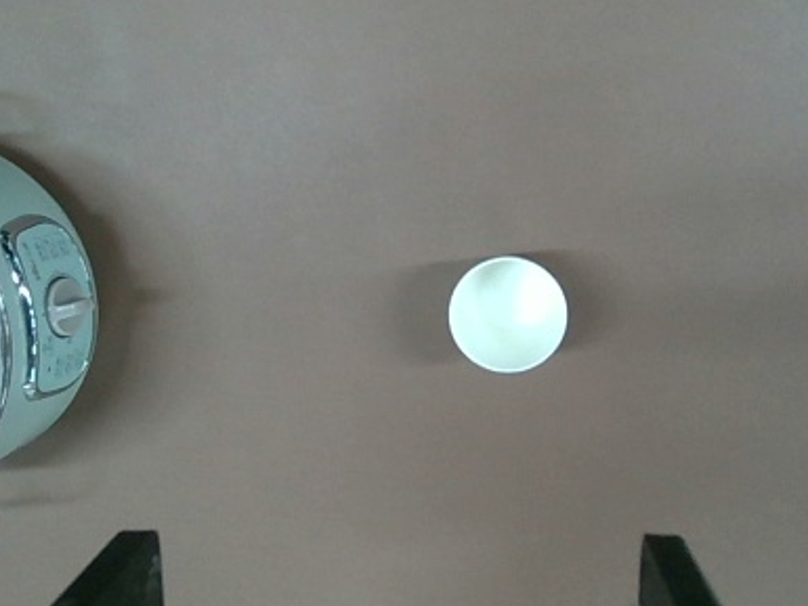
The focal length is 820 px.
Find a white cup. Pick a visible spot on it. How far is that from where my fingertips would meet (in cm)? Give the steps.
Where the fingertips would meet: at (400, 578), depth ≈ 16.4 cm
White cup: at (508, 305), depth ≈ 60.5 cm
Ahead = object depth − fingertip depth = 60.5 − 16.4 = 44.1 cm
Right of the fingertips ≈ 5.3 cm
Down from the fingertips ≈ -3.7 cm
Straight-line distance = √(ahead² + right² + down²) = √(44.1² + 5.3² + (-3.7)²) = 44.6 cm
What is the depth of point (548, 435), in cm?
63.2
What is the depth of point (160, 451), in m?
0.645
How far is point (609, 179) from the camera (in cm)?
60.0
